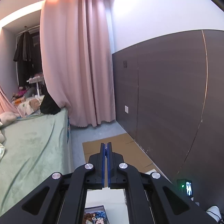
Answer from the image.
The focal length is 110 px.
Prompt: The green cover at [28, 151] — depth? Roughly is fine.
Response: roughly 0.58 metres

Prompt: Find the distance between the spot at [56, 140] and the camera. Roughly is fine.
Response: roughly 0.74 metres

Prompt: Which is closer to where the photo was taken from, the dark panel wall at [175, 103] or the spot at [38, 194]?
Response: the spot at [38, 194]

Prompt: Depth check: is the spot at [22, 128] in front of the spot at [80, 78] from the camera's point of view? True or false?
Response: true

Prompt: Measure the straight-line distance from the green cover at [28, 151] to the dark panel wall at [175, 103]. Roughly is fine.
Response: roughly 1.17 metres

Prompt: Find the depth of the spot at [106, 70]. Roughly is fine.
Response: roughly 1.52 metres

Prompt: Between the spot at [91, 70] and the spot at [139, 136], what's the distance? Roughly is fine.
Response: roughly 1.12 metres

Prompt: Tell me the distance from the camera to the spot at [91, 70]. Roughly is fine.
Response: roughly 1.45 metres

